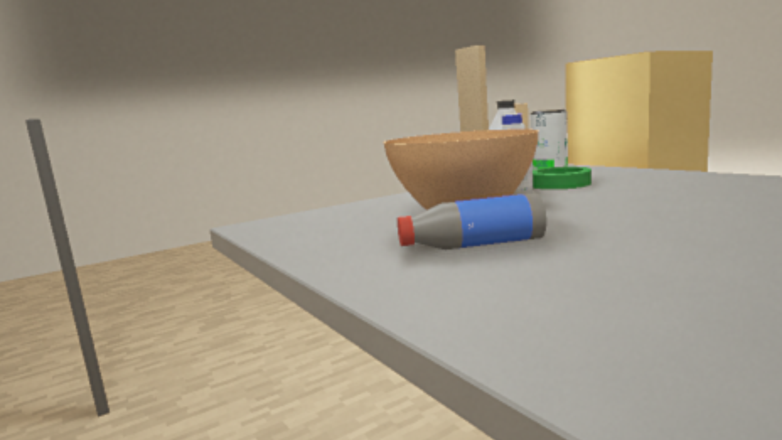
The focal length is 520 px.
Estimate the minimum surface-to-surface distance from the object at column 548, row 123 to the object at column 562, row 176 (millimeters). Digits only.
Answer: 21
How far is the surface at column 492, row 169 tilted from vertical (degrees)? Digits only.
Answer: 23
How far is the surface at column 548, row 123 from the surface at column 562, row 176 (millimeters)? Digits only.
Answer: 146
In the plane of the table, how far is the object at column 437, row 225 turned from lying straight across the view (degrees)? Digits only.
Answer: 7
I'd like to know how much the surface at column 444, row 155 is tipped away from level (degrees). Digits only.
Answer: 79
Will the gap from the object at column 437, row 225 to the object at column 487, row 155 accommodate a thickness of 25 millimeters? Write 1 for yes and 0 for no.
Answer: 1
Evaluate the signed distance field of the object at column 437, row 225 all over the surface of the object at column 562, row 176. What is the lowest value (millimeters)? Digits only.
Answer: 281
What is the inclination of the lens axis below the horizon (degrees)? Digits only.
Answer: 12
